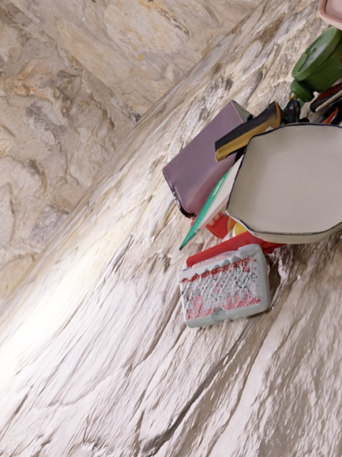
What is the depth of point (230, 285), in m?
0.883
